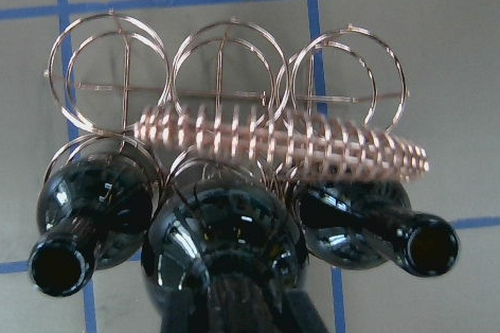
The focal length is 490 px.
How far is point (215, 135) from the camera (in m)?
0.293
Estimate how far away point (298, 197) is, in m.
0.340
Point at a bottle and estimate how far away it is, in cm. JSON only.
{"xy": [361, 225], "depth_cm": 26.8}
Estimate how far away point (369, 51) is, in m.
0.475
